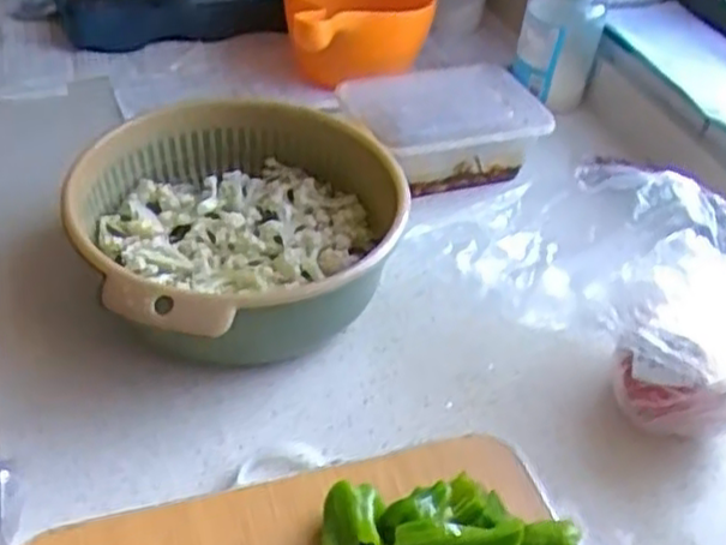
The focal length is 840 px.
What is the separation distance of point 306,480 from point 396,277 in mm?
190

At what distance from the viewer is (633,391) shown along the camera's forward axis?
0.54m

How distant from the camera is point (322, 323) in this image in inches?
22.91

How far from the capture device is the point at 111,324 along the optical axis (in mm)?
580

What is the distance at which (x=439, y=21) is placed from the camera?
101.1 centimetres

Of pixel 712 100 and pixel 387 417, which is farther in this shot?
pixel 712 100

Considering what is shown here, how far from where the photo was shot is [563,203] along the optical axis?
64.1cm

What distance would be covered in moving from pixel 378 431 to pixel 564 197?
238 mm

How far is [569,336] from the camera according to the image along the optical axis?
0.57m

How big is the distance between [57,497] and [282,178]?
1.003ft

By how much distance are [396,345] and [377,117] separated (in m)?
0.21

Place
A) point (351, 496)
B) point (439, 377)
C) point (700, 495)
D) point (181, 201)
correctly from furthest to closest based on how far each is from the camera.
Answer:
point (181, 201), point (439, 377), point (700, 495), point (351, 496)

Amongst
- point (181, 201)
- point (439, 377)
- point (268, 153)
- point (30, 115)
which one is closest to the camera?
point (439, 377)

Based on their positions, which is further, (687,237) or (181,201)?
(181,201)

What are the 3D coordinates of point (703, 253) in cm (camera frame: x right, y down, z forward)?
(21.6, -1.2, 53.6)

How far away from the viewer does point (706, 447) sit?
53.8 centimetres

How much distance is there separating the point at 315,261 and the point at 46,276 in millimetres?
193

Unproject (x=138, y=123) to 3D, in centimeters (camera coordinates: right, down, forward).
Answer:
(-16.7, -11.1, 62.1)

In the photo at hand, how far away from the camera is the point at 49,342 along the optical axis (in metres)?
0.57

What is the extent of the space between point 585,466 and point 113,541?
288 millimetres

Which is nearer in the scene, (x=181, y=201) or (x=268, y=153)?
(x=181, y=201)

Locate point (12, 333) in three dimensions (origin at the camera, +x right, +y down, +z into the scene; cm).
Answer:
(-24.0, 4.1, 56.8)

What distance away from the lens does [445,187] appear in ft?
2.43
